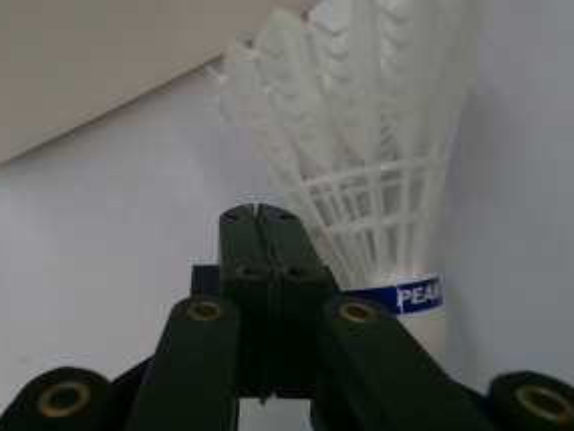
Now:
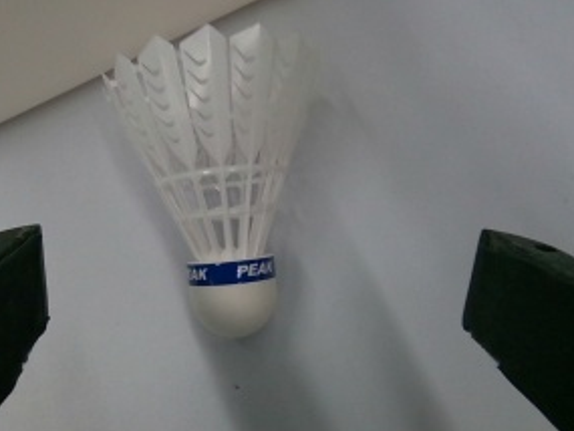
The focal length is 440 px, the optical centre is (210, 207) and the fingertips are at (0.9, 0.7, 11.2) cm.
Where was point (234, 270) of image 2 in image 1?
[393, 298]
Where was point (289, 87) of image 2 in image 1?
[452, 53]
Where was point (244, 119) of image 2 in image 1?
[398, 101]
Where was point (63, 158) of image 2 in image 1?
[148, 167]
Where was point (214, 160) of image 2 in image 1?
[359, 157]
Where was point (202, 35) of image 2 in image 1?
out of view
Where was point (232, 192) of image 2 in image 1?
[383, 197]
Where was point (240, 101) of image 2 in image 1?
[392, 77]
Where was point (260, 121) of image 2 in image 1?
[419, 101]
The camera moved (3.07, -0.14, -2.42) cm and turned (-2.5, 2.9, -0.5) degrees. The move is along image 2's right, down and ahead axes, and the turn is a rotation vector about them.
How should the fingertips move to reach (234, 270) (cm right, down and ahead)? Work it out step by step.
Same point in image 1: (393, 298)
Lens distortion: small
Without the rotation = (393, 298) rotated by (2.5, -2.9, 0.5) degrees = (365, 278)
Disparity in x = 365 − 234 = 131 px
Pixels from centre = 365 − 210 = 155 px
Depth = (focal length × move right − pixels from centre × move ahead) ÷ disparity = (440 × 3.07 − 155 × (-2.42)) ÷ 131 = (1350.8 − (-375.1)) ÷ 131 = 1725.9 ÷ 131 = 13.2 cm
Right of the camera = (x − centre x) × depth ÷ focal length = (234 − 210) × 13.2 ÷ 440 = 0.7 cm
Down from the camera = (y − centre y) × depth ÷ focal length = (270 − 207) × 13.2 ÷ 440 = 1.9 cm
Offset = (right, down, depth) − fingertips = (0.7, 1.9, 13.2) − (0.9, 0.7, 11.2) = (-0.2, 1.2, 2.0) cm
If I closed now, would that point be between the fingertips? maybe
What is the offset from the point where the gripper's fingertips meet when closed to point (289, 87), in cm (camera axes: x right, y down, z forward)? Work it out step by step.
Same point in image 1: (452, 53)
Lens distortion: small
Without the rotation = (452, 53) rotated by (2.5, -2.9, 0.5) degrees = (429, 37)
Disparity in x = 429 − 289 = 140 px
Pixels from centre = 429 − 210 = 219 px
Depth = (focal length × move right − pixels from centre × move ahead) ÷ disparity = (440 × 3.07 − 219 × (-2.42)) ÷ 140 = (1350.8 − (-529.98)) ÷ 140 = 1880.78 ÷ 140 = 13.4 cm
Right of the camera = (x − centre x) × depth ÷ focal length = (289 − 210) × 13.4 ÷ 440 = 2.4 cm
Down from the camera = (y − centre y) × depth ÷ focal length = (87 − 207) × 13.4 ÷ 440 = -3.7 cm
Offset = (right, down, depth) − fingertips = (2.4, -3.7, 13.4) − (0.9, 0.7, 11.2) = (1.5, -4.4, 2.2) cm
If I closed now, would that point be between the fingertips? no
